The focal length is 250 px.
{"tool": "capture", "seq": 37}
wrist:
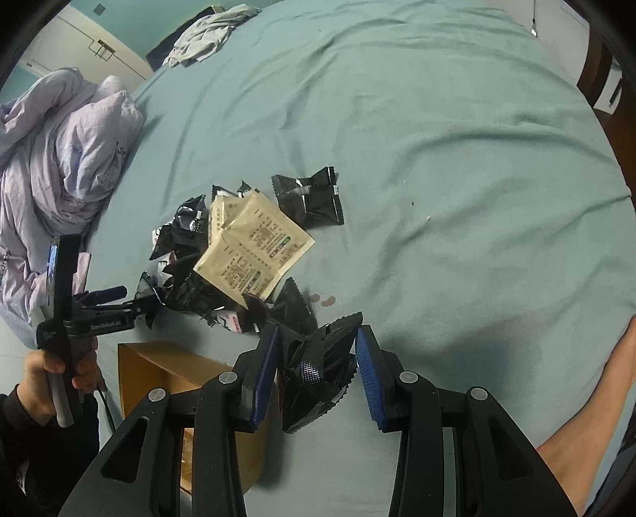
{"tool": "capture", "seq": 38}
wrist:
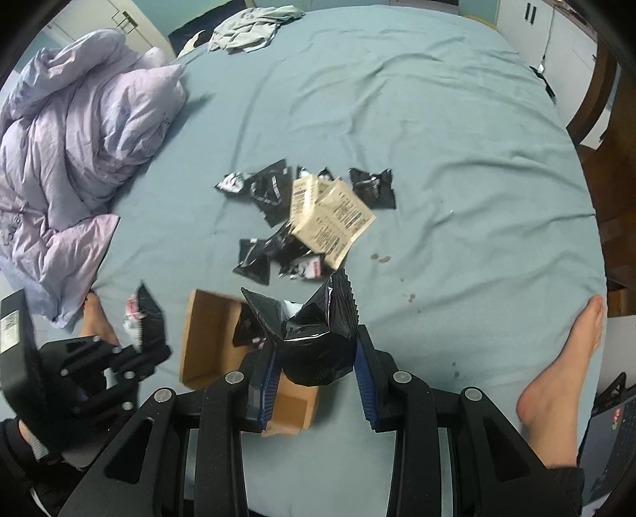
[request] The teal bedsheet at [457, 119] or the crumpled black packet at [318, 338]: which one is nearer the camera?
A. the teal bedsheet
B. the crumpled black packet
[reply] B
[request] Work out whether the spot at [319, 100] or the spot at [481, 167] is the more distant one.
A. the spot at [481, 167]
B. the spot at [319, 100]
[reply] B
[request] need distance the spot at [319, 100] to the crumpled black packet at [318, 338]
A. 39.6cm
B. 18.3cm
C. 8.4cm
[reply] A
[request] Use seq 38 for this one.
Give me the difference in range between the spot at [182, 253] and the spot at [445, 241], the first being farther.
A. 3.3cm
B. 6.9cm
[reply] B
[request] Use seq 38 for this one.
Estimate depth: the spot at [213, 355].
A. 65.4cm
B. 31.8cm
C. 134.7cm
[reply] B
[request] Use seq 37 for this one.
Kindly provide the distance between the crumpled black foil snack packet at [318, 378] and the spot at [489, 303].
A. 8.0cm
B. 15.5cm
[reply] B
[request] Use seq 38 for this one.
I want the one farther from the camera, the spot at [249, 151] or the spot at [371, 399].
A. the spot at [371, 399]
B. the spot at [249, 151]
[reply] B
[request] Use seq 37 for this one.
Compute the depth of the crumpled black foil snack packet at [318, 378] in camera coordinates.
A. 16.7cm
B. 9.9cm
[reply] B
